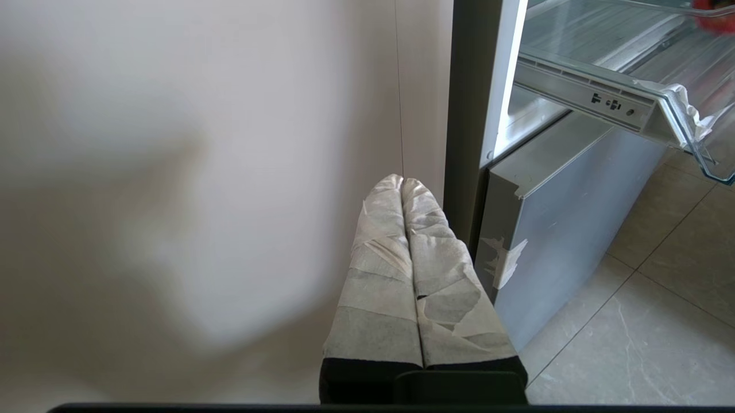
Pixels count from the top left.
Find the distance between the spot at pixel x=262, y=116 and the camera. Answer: It's 25.1 centimetres away.
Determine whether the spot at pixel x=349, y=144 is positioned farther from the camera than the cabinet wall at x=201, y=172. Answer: Yes
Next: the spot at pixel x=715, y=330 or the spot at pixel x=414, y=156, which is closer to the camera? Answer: I'd say the spot at pixel x=414, y=156.
